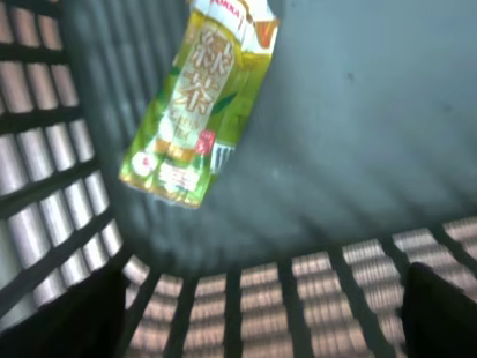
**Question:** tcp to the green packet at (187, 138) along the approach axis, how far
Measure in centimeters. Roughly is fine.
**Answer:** Approx. 13 cm.

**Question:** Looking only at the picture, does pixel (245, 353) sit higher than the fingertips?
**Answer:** No.

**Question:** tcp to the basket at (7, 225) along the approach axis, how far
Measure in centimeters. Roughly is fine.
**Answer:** Approx. 6 cm.

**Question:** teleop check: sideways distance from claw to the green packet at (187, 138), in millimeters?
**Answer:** My estimate is 40 mm left.

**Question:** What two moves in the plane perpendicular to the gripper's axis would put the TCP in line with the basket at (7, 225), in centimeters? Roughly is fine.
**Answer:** You'd move 11 cm left and 3 cm down.

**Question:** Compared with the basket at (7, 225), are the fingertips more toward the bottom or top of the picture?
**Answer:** The fingertips are closer to the bottom edge than the basket at (7, 225).

